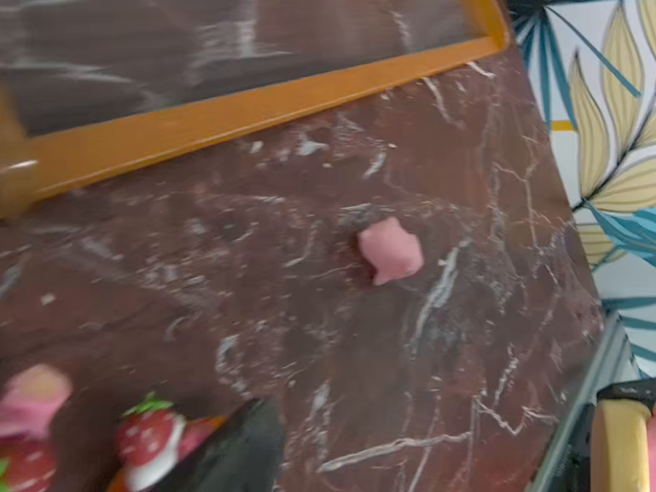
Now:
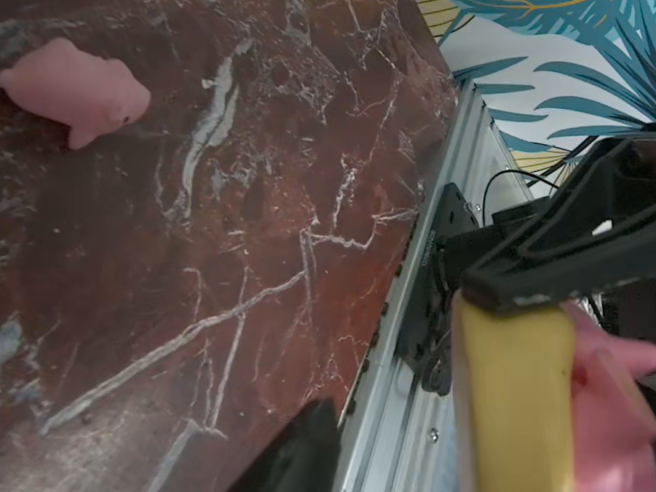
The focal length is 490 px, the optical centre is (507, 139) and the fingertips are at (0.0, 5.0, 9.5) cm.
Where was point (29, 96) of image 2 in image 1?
[369, 247]
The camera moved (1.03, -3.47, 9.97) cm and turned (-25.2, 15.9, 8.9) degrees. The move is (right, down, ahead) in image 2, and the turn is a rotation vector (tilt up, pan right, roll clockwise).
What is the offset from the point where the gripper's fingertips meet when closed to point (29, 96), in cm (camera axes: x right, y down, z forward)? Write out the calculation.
Match in image 1: (369, 247)
Lens distortion: small
Corrected for the turn = (369, 247) rotated by (25.2, -15.9, -8.9) degrees = (210, 62)
Parallax in x = 210 − 29 = 181 px
Pixels from centre = 210 − 507 = -297 px
Depth = (focal length × move right − pixels from centre × move ahead) / parallax = (490 × 1.03 − (-297) × 9.97) / 181 = (504.7 − (-2961.09)) / 181 = 3465.79 / 181 = 19.1 cm
Right of the camera = (x − centre x) × depth / focal length = (29 − 507) × 19.1 / 490 = -18.6 cm
Down from the camera = (y − centre y) × depth / focal length = (96 − 139) × 19.1 / 490 = -1.7 cm
Offset = (right, down, depth) − fingertips = (-18.6, -1.7, 19.1) − (0.0, 5.0, 9.5) = (-18.6, -6.7, 9.6) cm
If I closed now, would that point be between the fingertips? no
